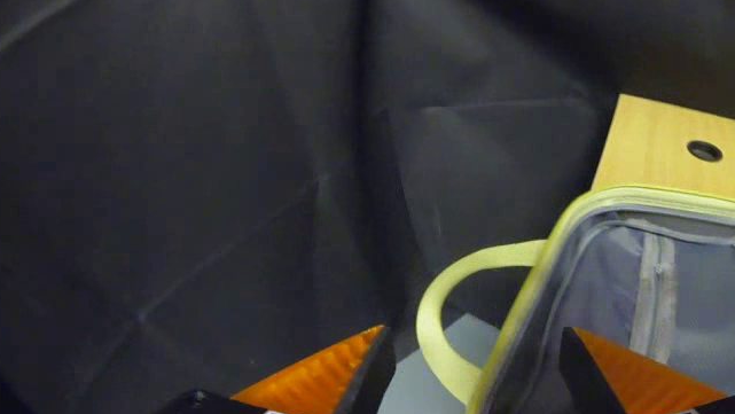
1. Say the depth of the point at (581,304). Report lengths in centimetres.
Roughly 22.9 cm.
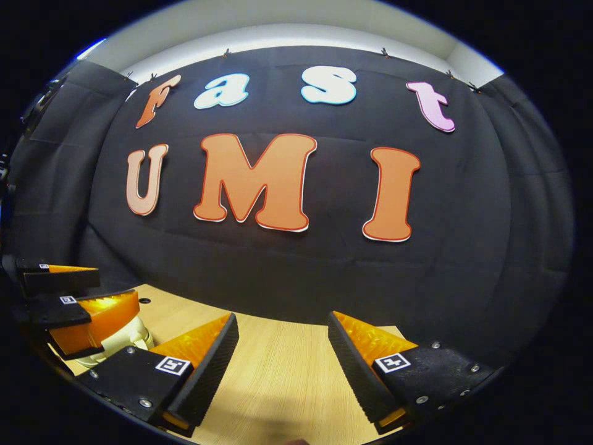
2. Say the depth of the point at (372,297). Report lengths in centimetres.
Roughly 55.3 cm.
